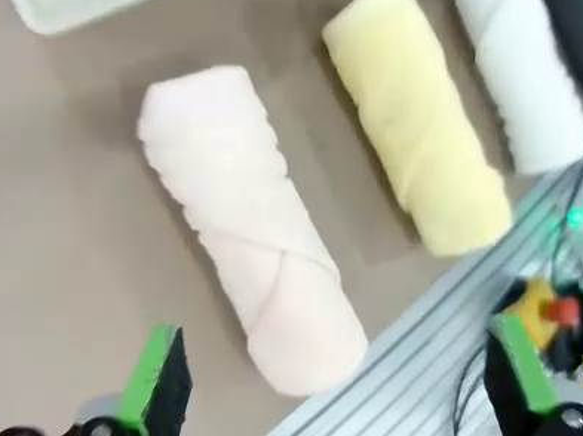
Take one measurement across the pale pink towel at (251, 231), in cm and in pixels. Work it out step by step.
Actual size: about 6.4 cm
Edges: (208, 251), (304, 208)
Apparent size = sqrt((304 - 208)^2 + (251 - 208)^2) = 105 px
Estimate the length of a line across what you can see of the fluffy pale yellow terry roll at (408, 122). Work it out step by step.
Actual size: about 7.5 cm
Edges: (371, 140), (458, 99)
Apparent size = sqrt((458 - 371)^2 + (140 - 99)^2) = 96 px
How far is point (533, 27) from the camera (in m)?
0.468
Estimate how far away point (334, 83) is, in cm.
42.7
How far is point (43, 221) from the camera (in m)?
0.302
